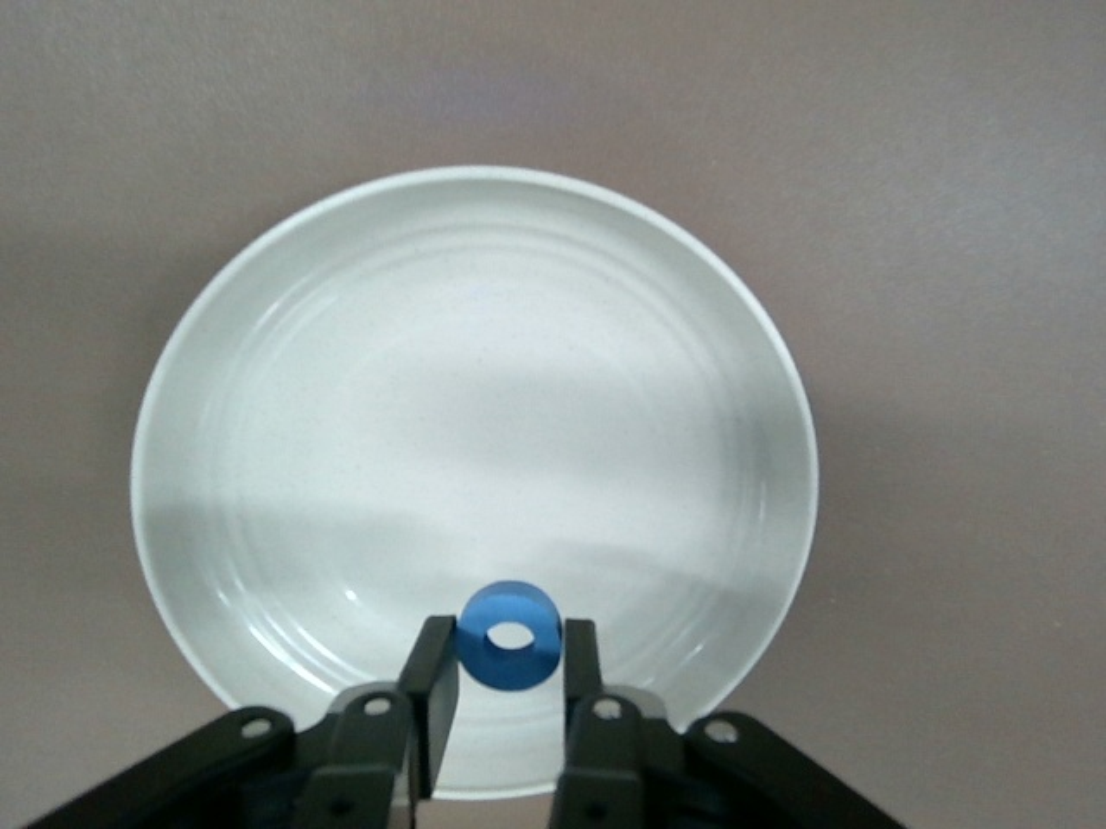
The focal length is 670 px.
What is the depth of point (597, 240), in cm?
18.6
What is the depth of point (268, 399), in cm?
19.5
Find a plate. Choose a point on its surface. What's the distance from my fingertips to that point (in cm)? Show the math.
Where the fingertips would meet: at (513, 660), depth ≈ 16.4 cm
Plate: at (467, 379), depth ≈ 20.3 cm
Ahead = object depth - fingertip depth = 20.3 - 16.4 = 3.9 cm
Right of the fingertips ≈ -1.6 cm
Down from the fingertips ≈ -7.1 cm
Distance = √(ahead² + right² + down²) = √(3.9² + (-1.6)² + (-7.1)²) = 8.3 cm
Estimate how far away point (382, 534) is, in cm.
21.4
